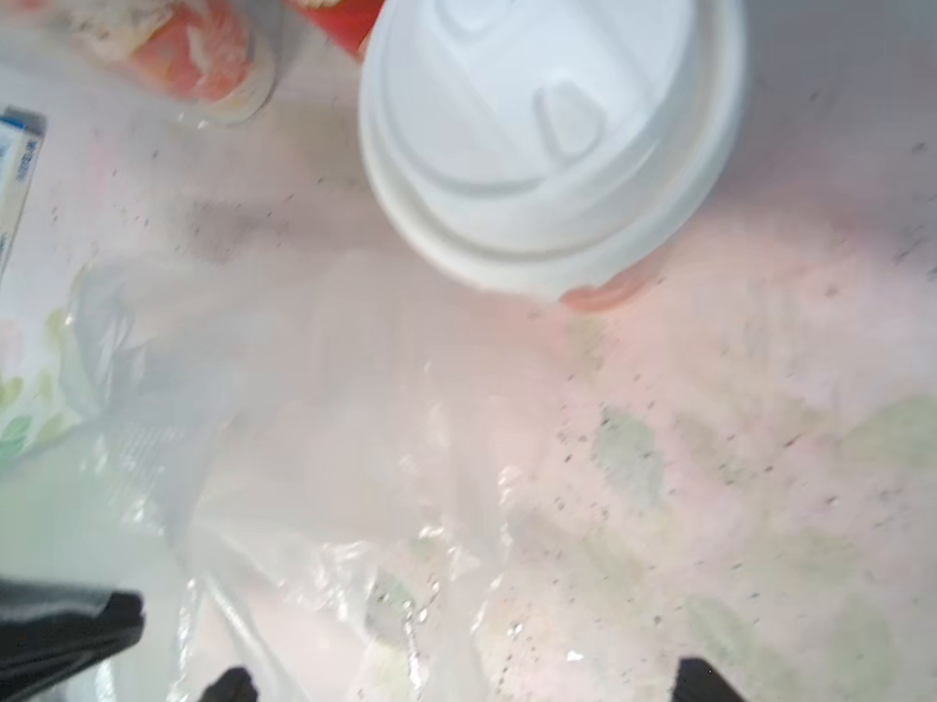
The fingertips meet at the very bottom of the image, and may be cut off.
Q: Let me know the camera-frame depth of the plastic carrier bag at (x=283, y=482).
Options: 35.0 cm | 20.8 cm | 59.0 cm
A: 35.0 cm
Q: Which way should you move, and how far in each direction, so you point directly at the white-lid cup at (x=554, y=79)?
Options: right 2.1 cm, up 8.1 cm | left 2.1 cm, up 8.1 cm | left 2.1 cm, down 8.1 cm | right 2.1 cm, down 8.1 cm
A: right 2.1 cm, up 8.1 cm
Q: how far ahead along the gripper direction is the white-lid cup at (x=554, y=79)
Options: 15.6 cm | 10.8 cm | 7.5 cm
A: 7.5 cm
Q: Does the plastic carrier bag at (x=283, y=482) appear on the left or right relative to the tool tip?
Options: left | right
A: left
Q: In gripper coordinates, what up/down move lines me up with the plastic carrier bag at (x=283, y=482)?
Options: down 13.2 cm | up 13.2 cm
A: down 13.2 cm
